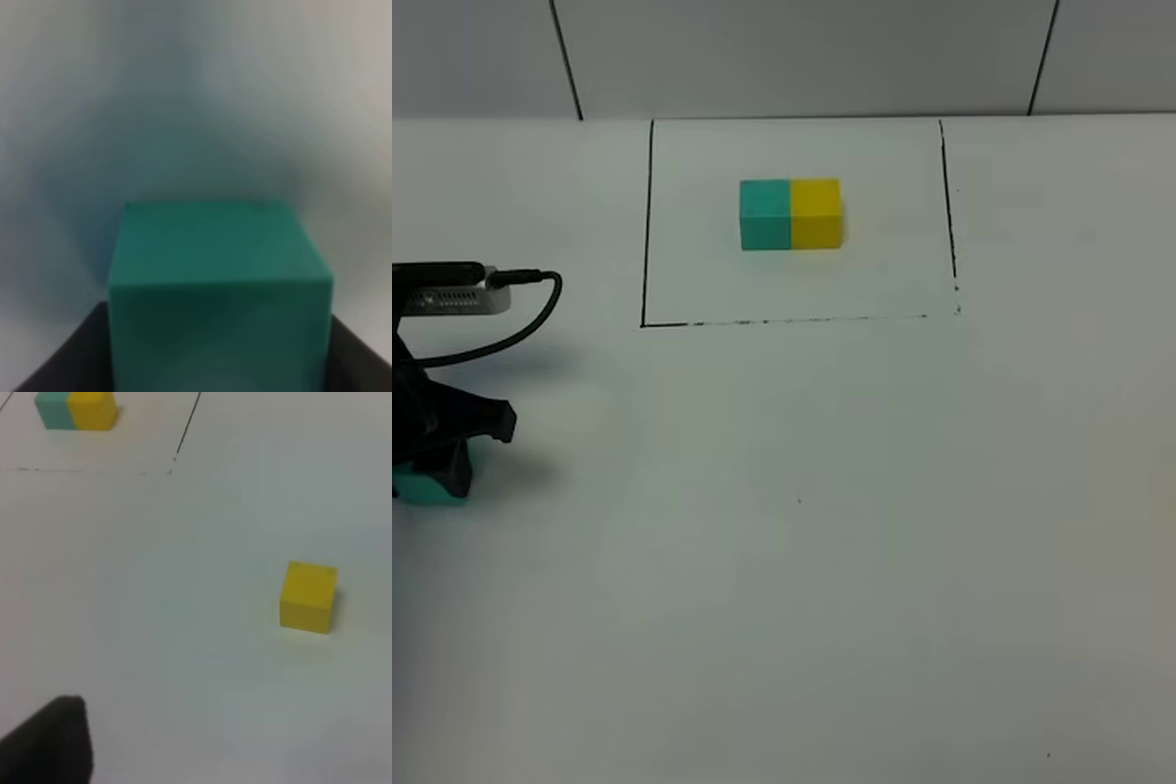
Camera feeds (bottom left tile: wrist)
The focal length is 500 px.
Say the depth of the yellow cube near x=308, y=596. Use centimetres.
It's about 38.8cm away.
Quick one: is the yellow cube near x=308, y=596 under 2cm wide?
No.
